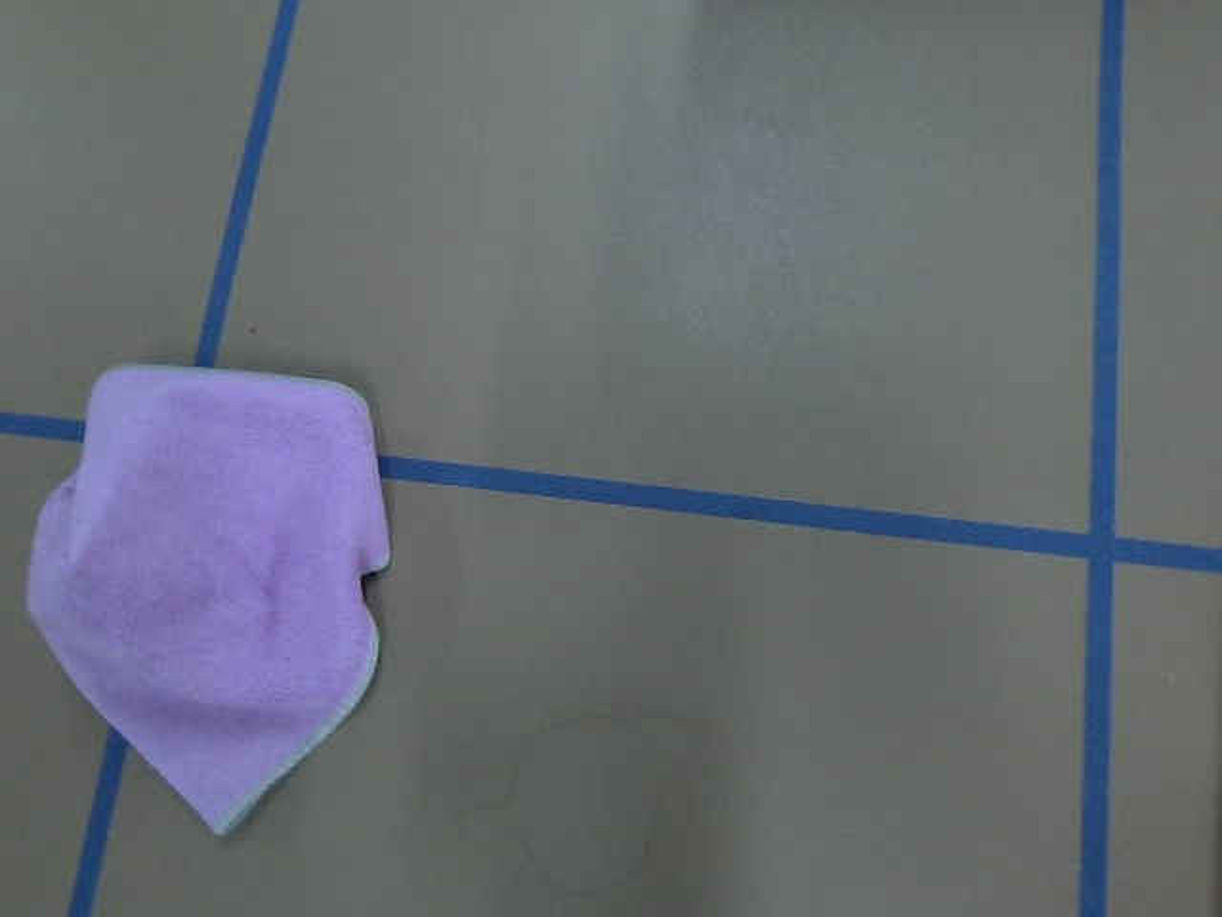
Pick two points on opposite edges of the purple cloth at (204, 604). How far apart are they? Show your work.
Actual size ≈ 17.4 cm
Opposite edges: (181, 794), (233, 373)
Size in the image = √((233 - 181)² + (794 - 373)²) = 424 px
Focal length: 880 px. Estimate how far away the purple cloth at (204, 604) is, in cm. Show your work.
Distance from the camera = focal length · actual size / size in the image = 880 · 17.4 / 424 = 36.1 cm
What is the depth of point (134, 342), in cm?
41.6
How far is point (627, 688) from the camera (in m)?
0.366
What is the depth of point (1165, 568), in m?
0.356
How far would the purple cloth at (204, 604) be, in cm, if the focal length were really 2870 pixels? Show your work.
Distance from the camera = focal length · actual size / size in the image = 2870 · 17.4 / 424 = 117.8 cm
